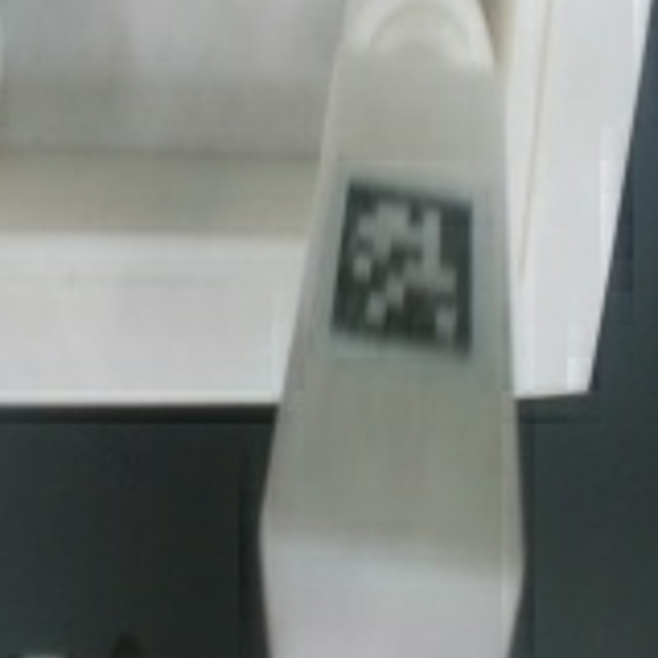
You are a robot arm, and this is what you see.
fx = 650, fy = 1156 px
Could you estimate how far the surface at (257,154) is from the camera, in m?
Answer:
around 0.170m
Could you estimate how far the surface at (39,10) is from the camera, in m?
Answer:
around 0.161m
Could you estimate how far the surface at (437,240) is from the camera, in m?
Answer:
around 0.100m
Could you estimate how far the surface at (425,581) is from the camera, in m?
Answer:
around 0.077m
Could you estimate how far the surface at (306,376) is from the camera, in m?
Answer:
around 0.089m
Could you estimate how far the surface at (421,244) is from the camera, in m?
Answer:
around 0.100m
